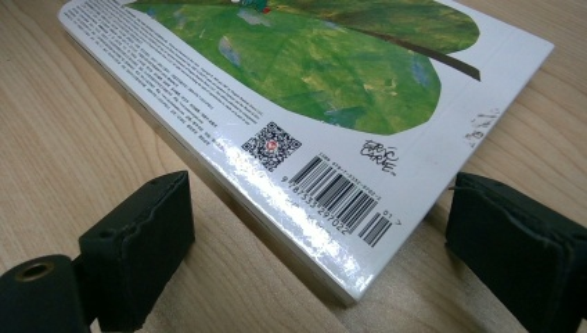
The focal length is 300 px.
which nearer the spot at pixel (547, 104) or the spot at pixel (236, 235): spot at pixel (236, 235)
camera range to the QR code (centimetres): 10.1
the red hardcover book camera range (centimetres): not in view
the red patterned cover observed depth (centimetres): not found
